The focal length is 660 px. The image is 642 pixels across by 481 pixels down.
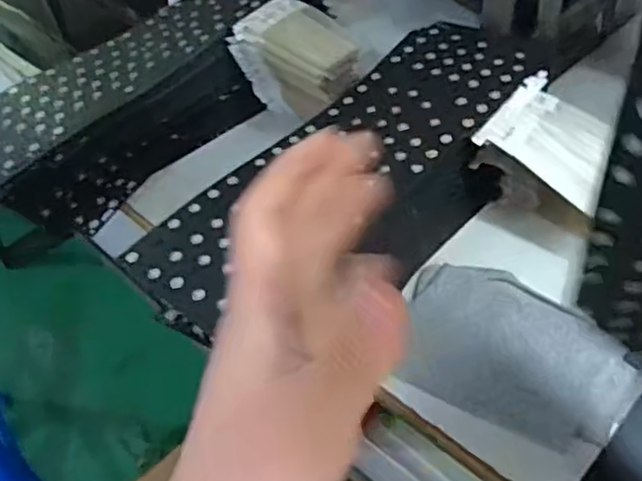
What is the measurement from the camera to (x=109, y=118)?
0.579 m

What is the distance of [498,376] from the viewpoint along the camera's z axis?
45.2 centimetres

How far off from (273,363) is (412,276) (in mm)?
308

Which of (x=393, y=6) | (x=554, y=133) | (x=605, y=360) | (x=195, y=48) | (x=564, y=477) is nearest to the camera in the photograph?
(x=564, y=477)

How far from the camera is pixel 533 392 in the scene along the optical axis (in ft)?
1.449

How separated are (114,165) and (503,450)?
41.2cm

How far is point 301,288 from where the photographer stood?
249 mm

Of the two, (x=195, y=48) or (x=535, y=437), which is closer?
(x=535, y=437)

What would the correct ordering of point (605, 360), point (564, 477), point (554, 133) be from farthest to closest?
point (554, 133) → point (605, 360) → point (564, 477)

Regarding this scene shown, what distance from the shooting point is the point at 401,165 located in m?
0.506

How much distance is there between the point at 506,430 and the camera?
429 mm

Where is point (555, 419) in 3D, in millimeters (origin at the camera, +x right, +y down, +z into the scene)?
(156, 118, 429)

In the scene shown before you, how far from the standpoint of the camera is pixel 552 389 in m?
0.440

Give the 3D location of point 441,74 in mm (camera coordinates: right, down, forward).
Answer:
(105, -143, 569)

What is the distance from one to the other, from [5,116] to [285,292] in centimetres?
46.9

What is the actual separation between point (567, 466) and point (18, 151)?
1.607 ft

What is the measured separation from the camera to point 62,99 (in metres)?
0.607

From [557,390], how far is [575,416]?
21mm

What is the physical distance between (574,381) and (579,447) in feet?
0.149

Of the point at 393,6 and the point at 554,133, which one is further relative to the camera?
the point at 393,6

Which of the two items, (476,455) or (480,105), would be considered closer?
(476,455)

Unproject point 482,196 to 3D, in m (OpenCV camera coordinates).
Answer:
(0.144, -0.039, 0.577)

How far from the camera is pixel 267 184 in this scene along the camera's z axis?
25.1 centimetres
